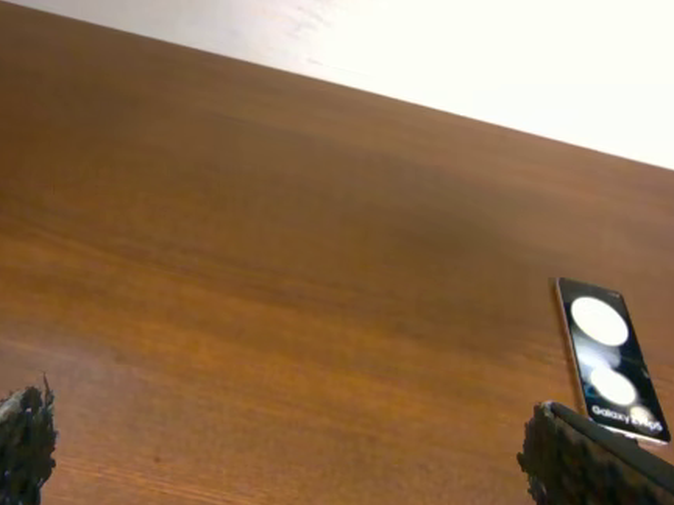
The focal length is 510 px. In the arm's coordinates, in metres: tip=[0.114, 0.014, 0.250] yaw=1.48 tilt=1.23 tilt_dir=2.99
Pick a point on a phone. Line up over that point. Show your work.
Phone: at (621, 407)
Going straight down, the gripper lands: below the picture
Offset right in the picture ≈ 0.327 m
Offset up in the picture ≈ 0.162 m
Picture right, in the arm's axes = (cos(yaw), sin(yaw)) = (cos(1.48), sin(1.48)) = (0.091, 0.996)
Picture up, in the arm's axes = (-sin(yaw), cos(yaw)) = (-0.996, 0.091)
Move = offset right × picture right + offset up × picture up = 0.327 × (0.091, 0.996) + 0.162 × (-0.996, 0.091) = (-0.132, 0.340) m
New position = tip + move = (0.114, 0.014) + (-0.132, 0.340) = (-0.018, 0.354) m
Length of the move = √((-0.132)² + 0.340²) = 0.365 m
Lined up before moving (within 0.02 m)? 0.365 ≥ 0.02, so no
